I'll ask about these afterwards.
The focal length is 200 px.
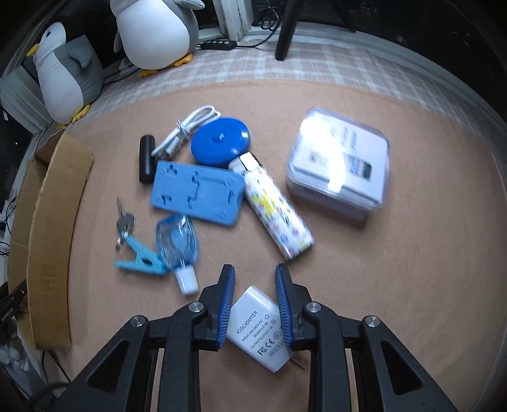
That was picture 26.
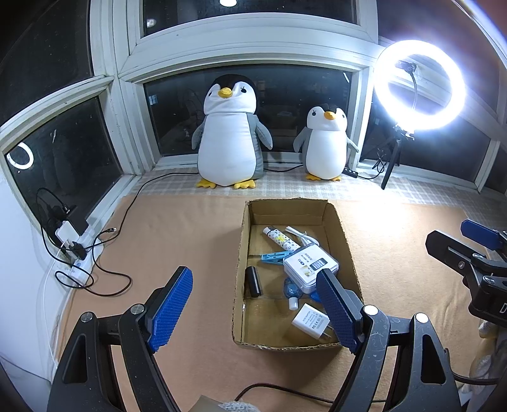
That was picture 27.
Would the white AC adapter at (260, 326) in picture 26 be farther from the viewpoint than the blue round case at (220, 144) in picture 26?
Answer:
no
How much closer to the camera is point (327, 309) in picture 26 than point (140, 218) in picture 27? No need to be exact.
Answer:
375mm
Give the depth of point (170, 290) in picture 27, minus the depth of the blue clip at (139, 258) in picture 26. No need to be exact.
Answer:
-45mm
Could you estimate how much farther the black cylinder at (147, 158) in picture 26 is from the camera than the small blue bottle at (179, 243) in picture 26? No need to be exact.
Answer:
23mm
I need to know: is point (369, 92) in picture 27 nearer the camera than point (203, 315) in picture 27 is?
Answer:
no
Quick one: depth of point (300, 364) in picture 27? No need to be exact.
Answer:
218mm
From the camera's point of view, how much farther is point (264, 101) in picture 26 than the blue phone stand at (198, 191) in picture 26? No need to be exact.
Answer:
34mm
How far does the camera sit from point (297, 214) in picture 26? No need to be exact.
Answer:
128mm
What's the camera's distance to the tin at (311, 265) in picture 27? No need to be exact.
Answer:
290mm
